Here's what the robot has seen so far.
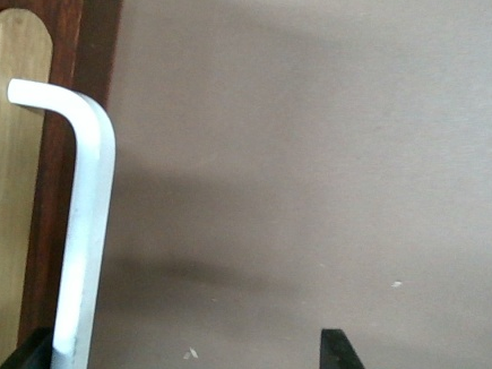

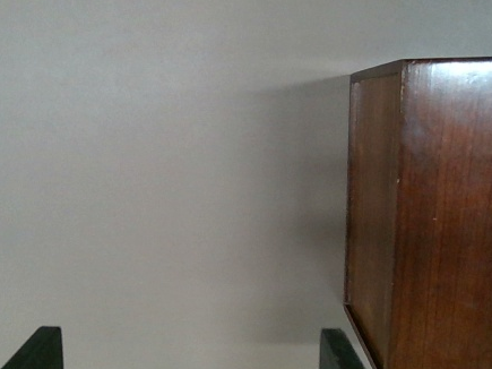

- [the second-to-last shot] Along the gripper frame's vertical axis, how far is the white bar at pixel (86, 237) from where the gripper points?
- up: 0.05 metres
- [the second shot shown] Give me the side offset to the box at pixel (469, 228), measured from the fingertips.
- right: 0.25 metres
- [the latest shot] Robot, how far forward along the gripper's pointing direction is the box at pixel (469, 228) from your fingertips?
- 0.26 metres
